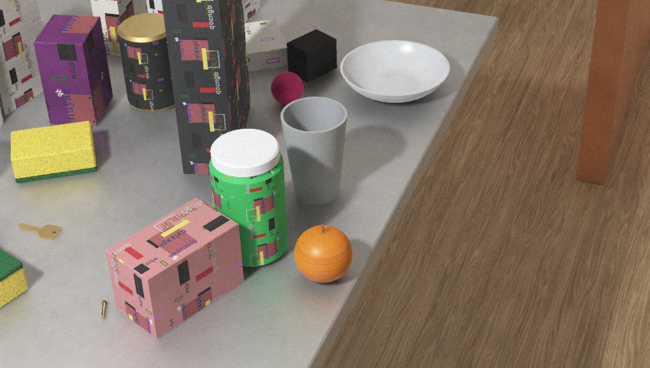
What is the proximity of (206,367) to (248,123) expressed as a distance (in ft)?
1.43

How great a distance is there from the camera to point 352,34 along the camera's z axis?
1.65 metres

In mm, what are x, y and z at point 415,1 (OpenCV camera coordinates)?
(242, -491, 3076)

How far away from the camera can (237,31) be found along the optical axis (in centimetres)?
137.5

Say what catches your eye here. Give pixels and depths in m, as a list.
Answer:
- box [175,266]: 1.129 m
- can [146,62]: 1.449 m

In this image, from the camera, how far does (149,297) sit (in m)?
1.12

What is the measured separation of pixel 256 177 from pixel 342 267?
130 mm

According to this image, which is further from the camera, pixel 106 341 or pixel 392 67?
pixel 392 67

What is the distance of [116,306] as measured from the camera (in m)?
1.19

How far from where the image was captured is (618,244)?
2.23m

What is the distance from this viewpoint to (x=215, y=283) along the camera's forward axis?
118.5cm

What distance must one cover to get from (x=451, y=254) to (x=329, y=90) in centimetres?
77.9

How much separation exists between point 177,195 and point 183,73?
0.15 meters

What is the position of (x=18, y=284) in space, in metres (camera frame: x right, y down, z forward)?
(-0.323, 0.106, 1.204)

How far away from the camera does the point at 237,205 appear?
46.61 inches

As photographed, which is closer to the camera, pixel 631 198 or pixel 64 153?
pixel 64 153

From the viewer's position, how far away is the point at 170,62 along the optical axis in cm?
129.0
